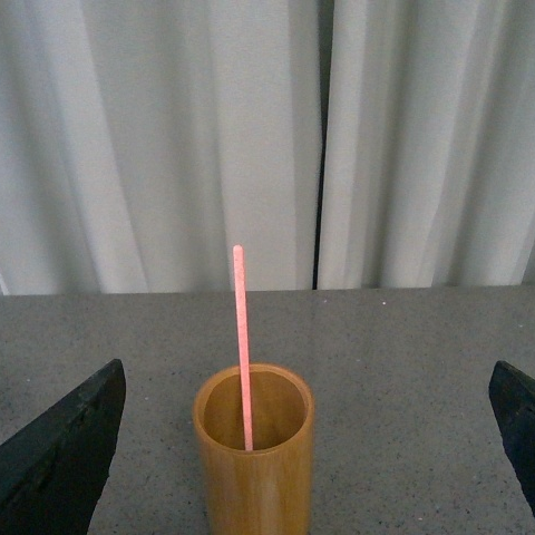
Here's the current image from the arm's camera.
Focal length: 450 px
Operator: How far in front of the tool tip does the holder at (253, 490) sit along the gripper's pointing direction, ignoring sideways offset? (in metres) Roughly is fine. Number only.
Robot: 0.09
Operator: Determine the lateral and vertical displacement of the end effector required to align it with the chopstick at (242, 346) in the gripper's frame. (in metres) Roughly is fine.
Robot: 0.02 to the left and 0.13 down
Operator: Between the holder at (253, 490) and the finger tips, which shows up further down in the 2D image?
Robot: The holder at (253, 490).
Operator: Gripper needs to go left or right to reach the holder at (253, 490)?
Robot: left
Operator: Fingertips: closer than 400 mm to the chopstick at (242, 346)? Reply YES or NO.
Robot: YES.
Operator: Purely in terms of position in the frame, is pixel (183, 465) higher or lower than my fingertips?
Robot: Lower.
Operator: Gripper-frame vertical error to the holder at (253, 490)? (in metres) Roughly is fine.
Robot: 0.18 down
